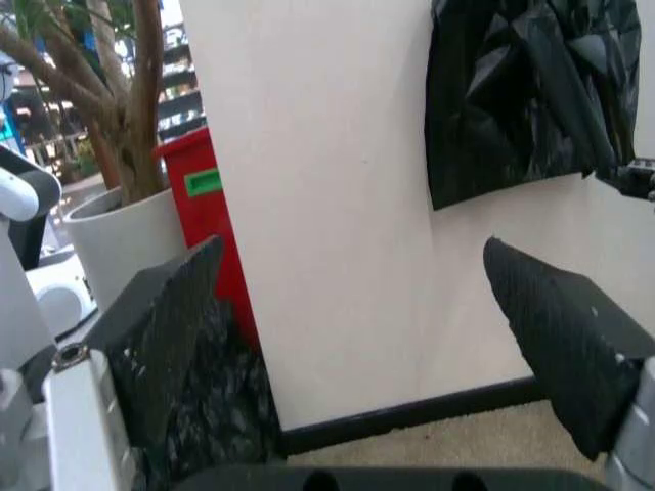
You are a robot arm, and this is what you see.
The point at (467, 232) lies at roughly 65.9 centimeters from the camera.
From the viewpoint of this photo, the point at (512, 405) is 76.6 centimeters away.
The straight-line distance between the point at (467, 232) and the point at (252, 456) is 55.8 centimeters.
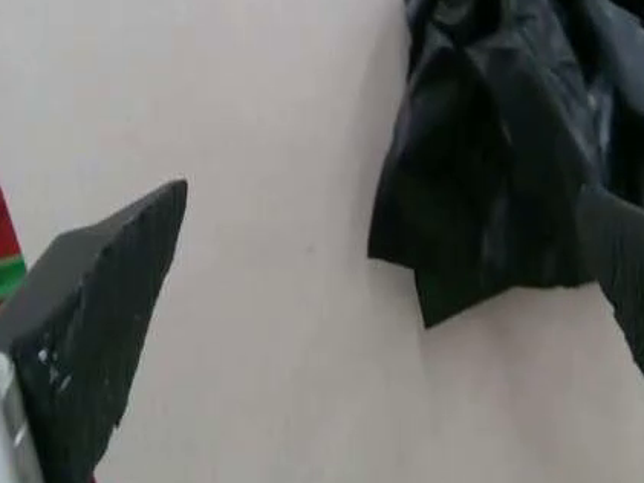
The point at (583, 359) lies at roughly 62.8 centimeters from the camera.
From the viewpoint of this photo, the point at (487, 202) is 50.2 centimeters away.
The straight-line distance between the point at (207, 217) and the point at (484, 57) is 28.9 centimeters.
